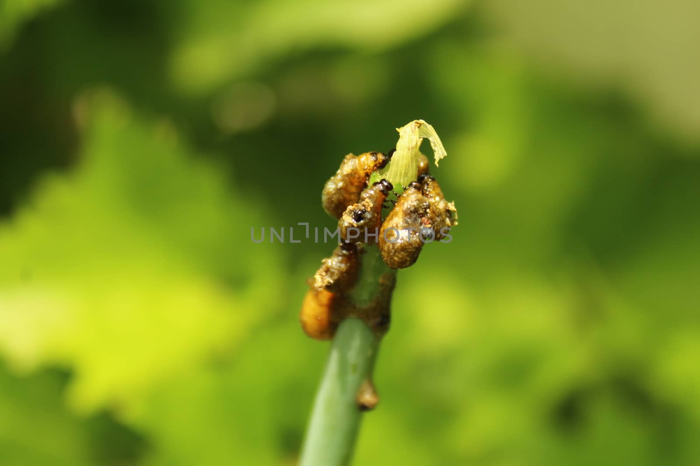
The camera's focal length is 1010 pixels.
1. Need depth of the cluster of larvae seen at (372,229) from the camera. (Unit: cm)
8.6
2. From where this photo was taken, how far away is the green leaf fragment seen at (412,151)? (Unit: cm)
8.5
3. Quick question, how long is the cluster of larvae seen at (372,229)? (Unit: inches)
0.7
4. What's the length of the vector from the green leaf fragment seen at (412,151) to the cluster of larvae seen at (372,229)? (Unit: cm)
0.8
